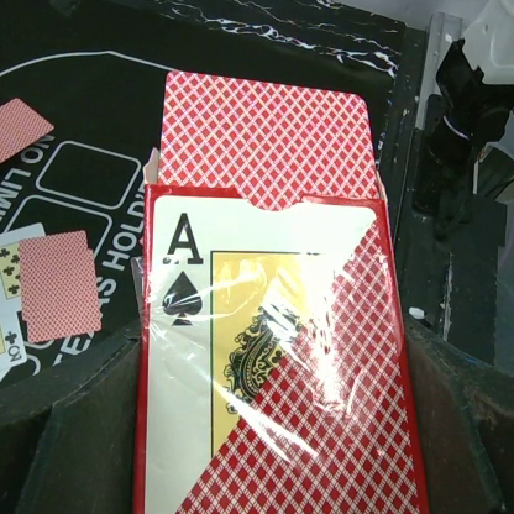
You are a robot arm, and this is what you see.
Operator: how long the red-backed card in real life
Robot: 61 mm
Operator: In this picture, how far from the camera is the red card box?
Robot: 110 mm
